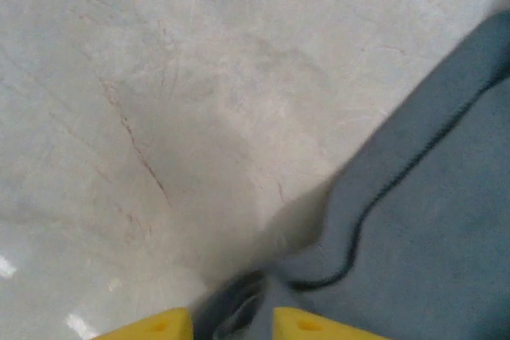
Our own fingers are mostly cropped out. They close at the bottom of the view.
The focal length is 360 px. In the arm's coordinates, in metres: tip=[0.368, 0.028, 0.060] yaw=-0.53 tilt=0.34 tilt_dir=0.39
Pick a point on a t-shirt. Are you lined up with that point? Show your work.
T-shirt: at (437, 245)
Spot straight below the gripper: (209, 270)
Gap right in the image: about 0.084 m
Gap up in the image: about 0.006 m
Image right, in the arm's axes = (cos(yaw), sin(yaw)) = (cos(-0.53), sin(-0.53)) = (0.863, -0.506)
Image up, in the arm's axes = (-sin(yaw), cos(yaw)) = (0.506, 0.863)
Move = gap right * image right + gap up * image up = 0.084 * (0.863, -0.506) + 0.006 * (0.506, 0.863) = (0.076, -0.037) m
Target = tip + move = (0.368, 0.028) + (0.076, -0.037) = (0.444, -0.009) m
Distance to move = sqrt(0.076^2 + (-0.037)^2) = 0.085 m
Lined up (within 0.02 m)? 0.085 >= 0.02, so no
